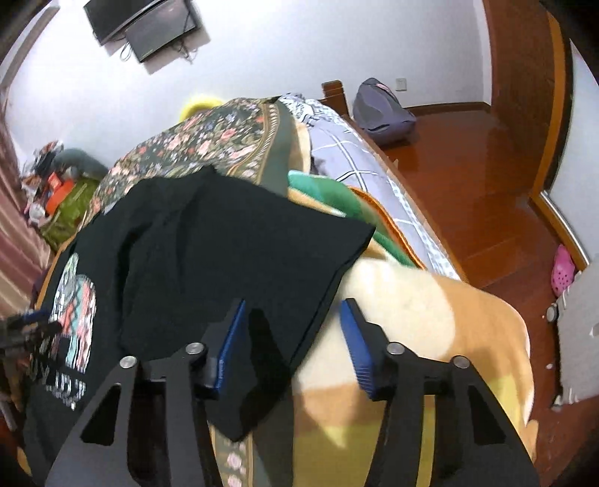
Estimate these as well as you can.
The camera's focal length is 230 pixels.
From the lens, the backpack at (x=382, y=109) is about 97.5cm away.
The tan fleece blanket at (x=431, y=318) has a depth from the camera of 10.2cm.
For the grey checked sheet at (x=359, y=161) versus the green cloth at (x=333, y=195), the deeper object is the grey checked sheet.
